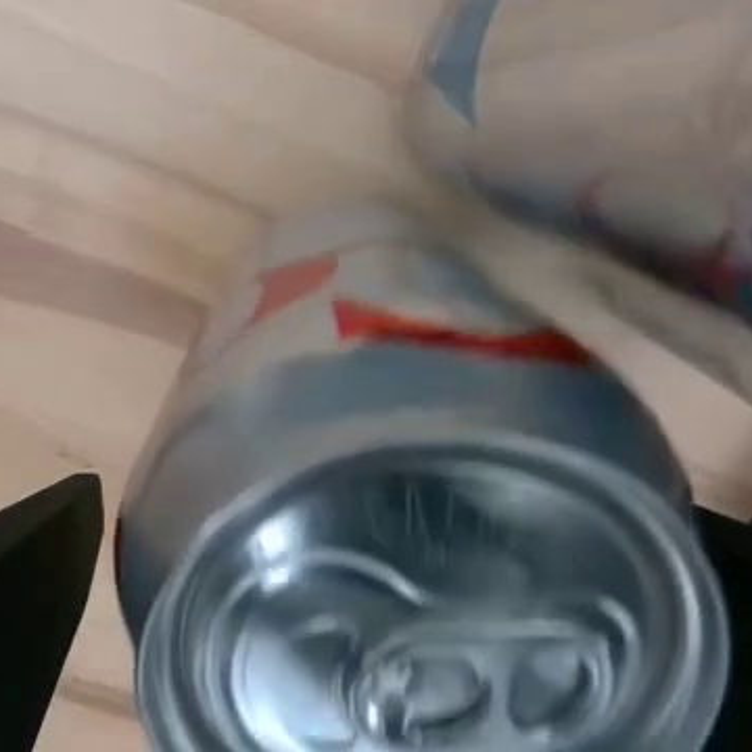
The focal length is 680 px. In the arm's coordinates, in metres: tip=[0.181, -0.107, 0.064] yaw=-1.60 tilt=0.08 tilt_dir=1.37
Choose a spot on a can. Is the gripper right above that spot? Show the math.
Can: pixel (416, 581)
Where the gripper would land: (348, 494)
Gap right in the image ≈ 0.007 m
Gap up in the image ≈ 0.012 m, after correcting for the viewing angle (in raw pixels, the point is below the landing spot)
Image right, in the arm's axes = (cos(yaw), sin(yaw)) = (cos(-1.60), sin(-1.60)) = (-0.029, -1.000)
Image up, in the arm's axes = (-sin(yaw), cos(yaw)) = (1.000, -0.029)
Move = gap right · image right + gap up · image up = 0.007 · (-0.029, -1.000) + 0.012 · (1.000, -0.029) = (0.012, -0.007) m
Goal = tip + move = (0.181, -0.107) + (0.012, -0.007) = (0.193, -0.114) m
Distance to move = √(0.012² + (-0.007)²) = 0.014 m
Lined up (within 0.02 m)? 0.014 < 0.02, so yes
